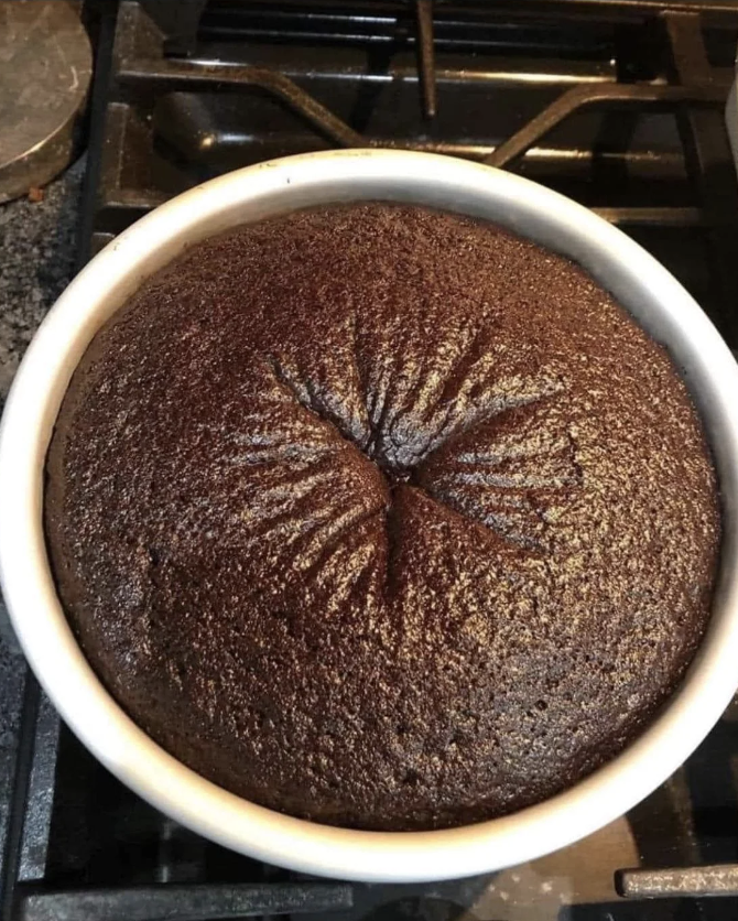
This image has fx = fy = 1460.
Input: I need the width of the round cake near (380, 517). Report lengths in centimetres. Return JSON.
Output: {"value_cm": 22.3}
